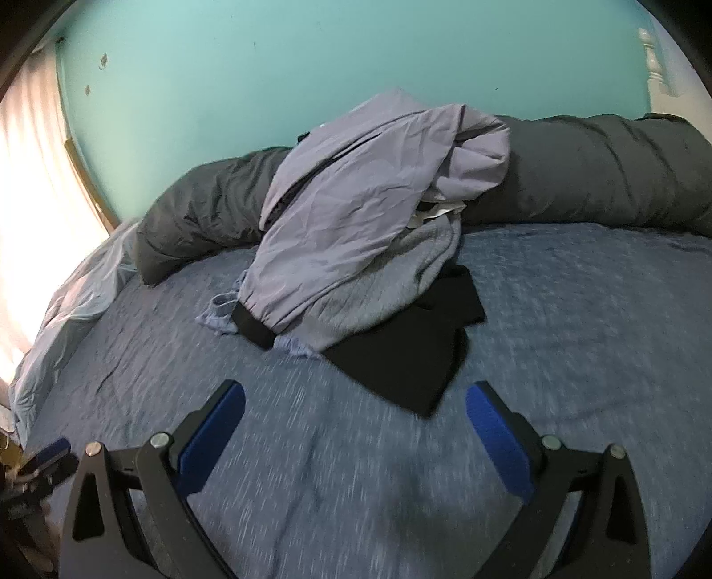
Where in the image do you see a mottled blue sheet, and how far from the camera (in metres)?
[578,321], 0.242 metres

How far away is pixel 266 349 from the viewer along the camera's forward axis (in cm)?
34.8

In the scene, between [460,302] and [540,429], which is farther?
[460,302]

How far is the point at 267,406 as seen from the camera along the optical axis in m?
0.276

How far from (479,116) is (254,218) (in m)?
0.492

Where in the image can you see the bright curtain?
[31, 177]

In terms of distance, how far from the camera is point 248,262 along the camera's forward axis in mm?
549

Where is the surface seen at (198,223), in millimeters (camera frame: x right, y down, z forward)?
(-391, -202, 583)

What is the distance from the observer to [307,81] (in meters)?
0.569

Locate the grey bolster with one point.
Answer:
(600, 174)

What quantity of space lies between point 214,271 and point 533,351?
634 millimetres

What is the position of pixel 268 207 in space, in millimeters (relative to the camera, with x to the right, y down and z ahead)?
(-164, -184, 479)

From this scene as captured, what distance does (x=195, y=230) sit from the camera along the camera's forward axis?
588 mm

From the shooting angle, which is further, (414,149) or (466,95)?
(466,95)

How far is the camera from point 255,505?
0.191m

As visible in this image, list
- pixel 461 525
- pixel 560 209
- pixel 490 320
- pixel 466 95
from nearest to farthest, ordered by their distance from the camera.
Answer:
pixel 461 525
pixel 490 320
pixel 560 209
pixel 466 95

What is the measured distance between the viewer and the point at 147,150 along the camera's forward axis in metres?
0.816

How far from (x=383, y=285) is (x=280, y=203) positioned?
0.839 ft

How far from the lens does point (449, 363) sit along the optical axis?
25.9 centimetres

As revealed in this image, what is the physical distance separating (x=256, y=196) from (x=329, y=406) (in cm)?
48.8
